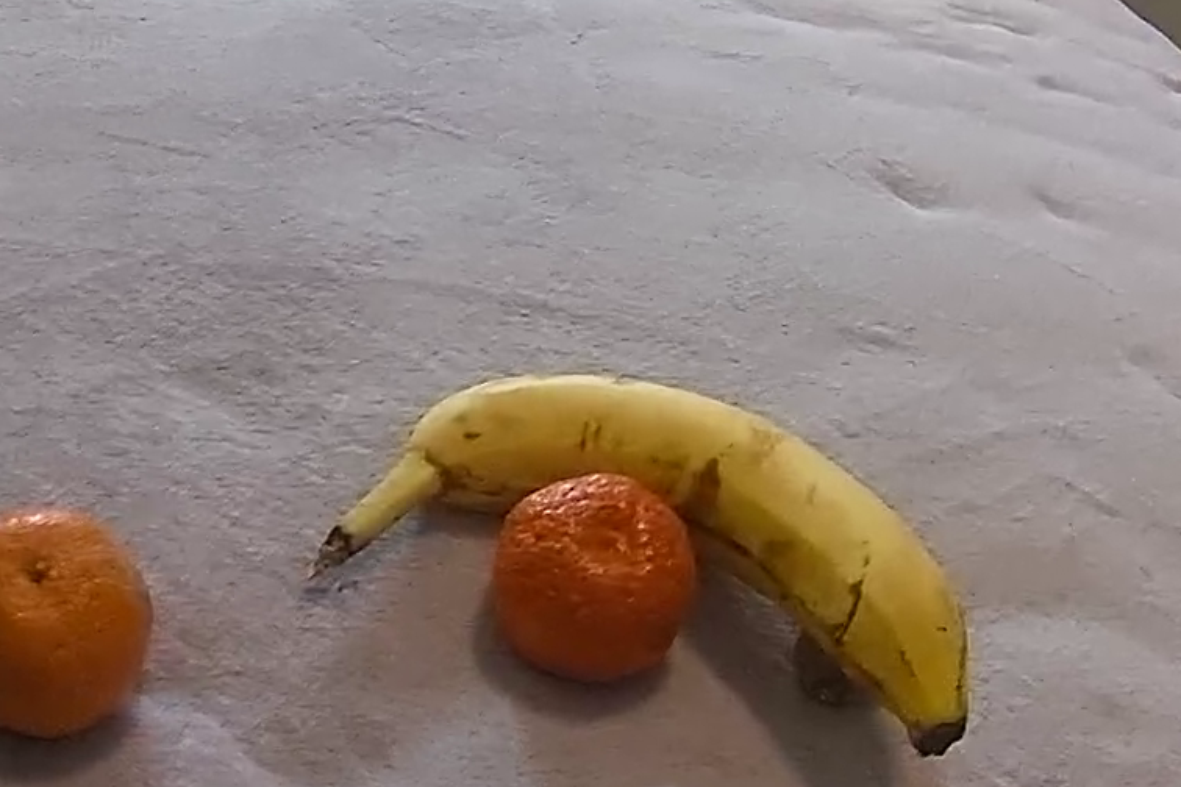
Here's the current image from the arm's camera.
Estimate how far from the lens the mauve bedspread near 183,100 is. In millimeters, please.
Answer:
~425 millimeters
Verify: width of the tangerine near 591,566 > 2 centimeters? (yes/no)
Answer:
Yes
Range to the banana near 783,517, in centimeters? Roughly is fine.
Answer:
~26 centimeters
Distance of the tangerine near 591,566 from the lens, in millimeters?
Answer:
~251 millimeters
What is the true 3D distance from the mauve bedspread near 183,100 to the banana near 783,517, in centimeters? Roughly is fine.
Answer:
~29 centimeters
